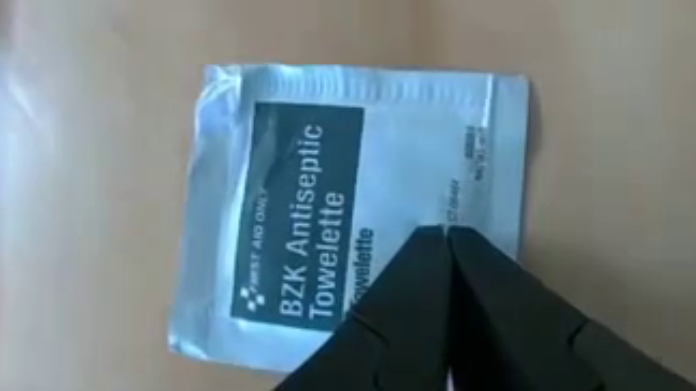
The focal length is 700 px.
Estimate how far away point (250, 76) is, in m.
0.106
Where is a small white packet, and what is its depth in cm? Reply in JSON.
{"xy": [346, 153], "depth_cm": 10.2}
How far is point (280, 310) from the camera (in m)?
0.102
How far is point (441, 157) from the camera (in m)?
0.100
